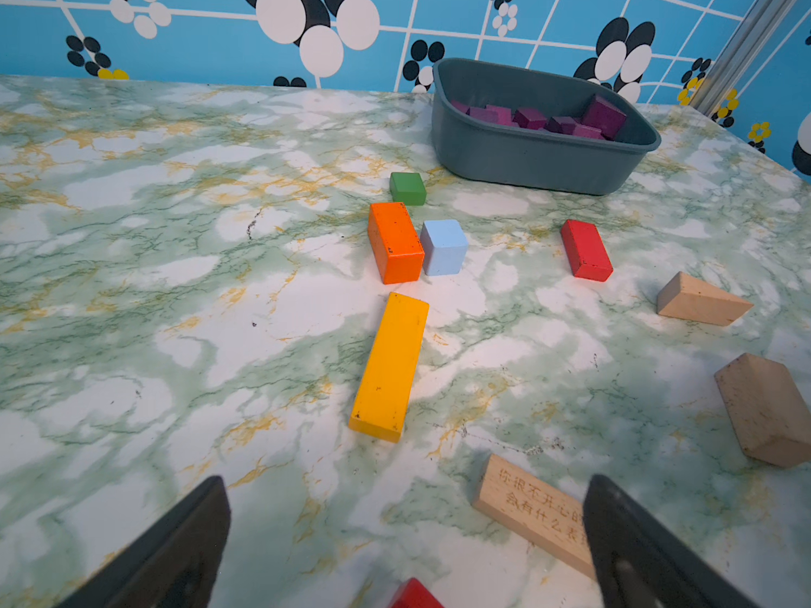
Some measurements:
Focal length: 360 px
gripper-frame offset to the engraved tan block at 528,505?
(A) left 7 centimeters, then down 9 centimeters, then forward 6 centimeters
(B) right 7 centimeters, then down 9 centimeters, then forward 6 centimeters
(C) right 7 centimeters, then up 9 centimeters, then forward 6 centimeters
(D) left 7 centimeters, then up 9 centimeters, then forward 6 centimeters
(B)
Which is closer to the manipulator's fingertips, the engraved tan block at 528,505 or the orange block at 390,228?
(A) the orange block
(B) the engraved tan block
(B)
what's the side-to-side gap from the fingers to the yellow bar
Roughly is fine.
1 centimeter left
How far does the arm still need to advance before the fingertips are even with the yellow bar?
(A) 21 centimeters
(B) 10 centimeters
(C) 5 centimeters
(B)
